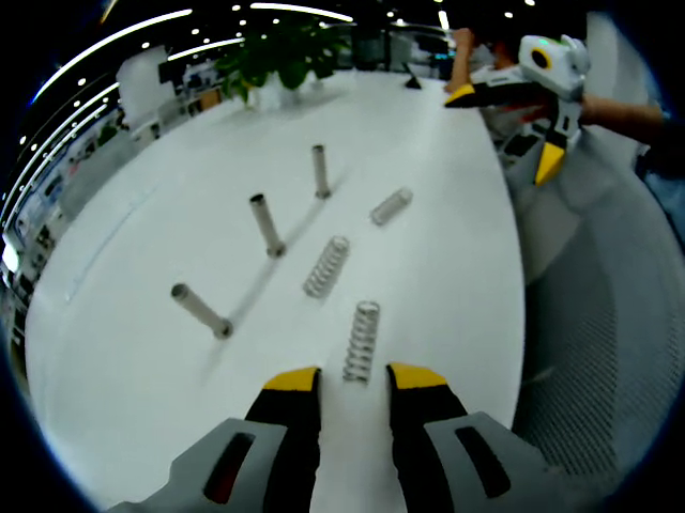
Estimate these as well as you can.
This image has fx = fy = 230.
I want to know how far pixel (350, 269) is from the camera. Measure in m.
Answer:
approximately 0.177 metres
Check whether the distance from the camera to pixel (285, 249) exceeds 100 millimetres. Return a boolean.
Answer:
true
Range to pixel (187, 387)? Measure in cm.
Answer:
approximately 11.6 centimetres
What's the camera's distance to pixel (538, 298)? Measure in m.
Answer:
approximately 0.168 metres
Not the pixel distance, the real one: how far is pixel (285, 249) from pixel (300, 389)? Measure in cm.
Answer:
approximately 13.3 centimetres
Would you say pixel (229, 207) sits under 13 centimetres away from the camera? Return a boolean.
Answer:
false
